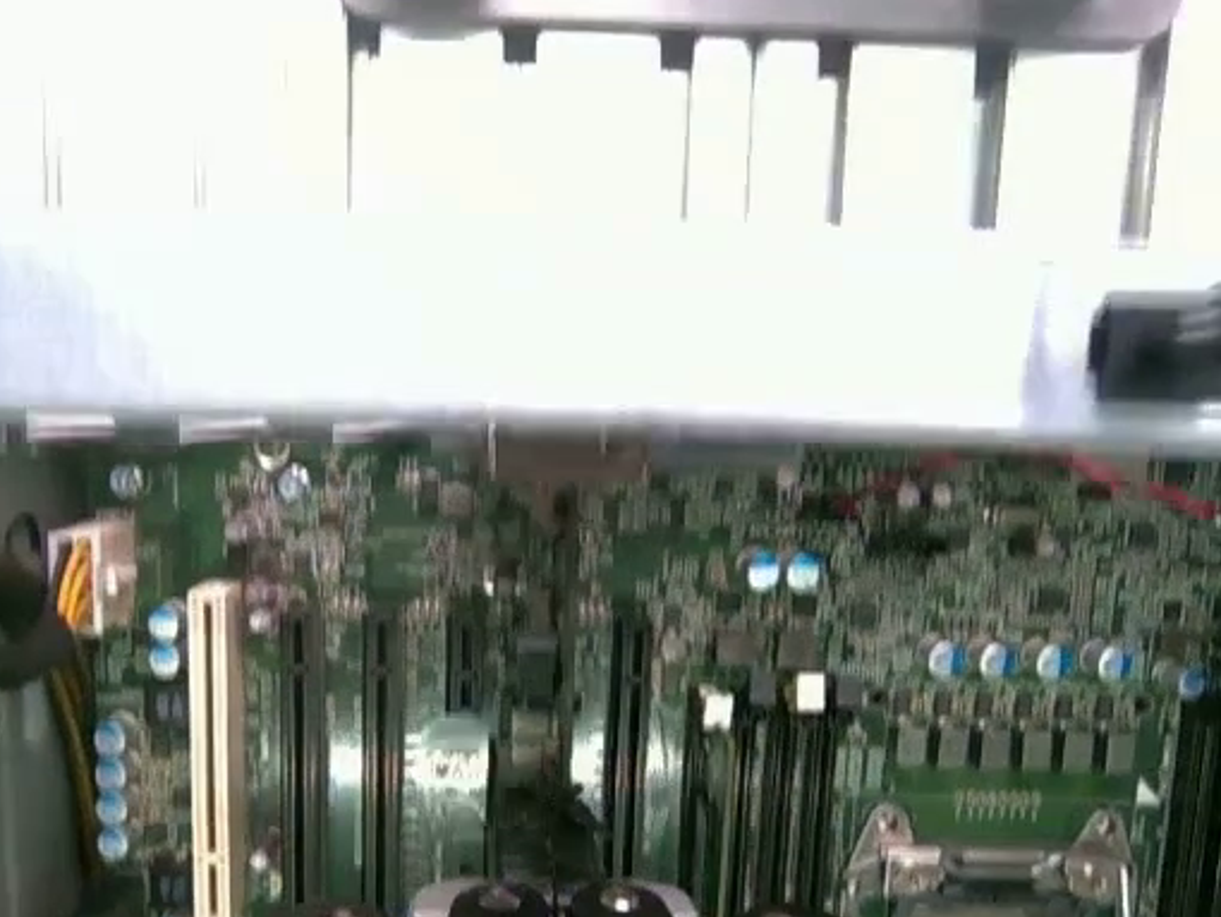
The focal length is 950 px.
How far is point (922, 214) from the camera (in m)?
0.240
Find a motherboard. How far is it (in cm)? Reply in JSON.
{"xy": [872, 685], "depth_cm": 23.4}
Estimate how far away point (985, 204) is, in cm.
23.9
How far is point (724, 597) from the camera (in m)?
0.232
